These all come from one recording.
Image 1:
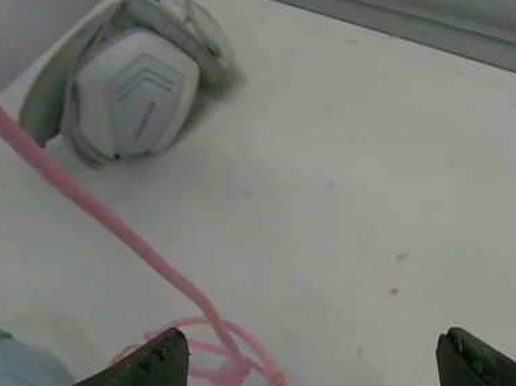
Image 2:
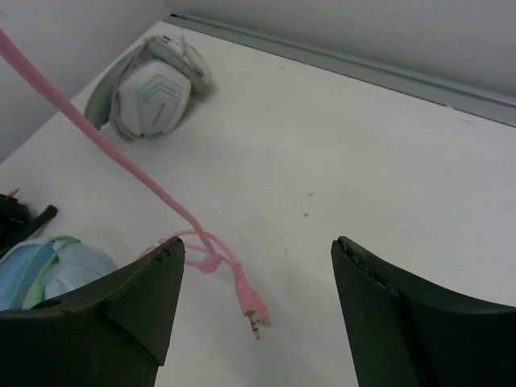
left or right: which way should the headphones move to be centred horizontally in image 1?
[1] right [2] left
[1] right
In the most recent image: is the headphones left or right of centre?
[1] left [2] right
[1] left
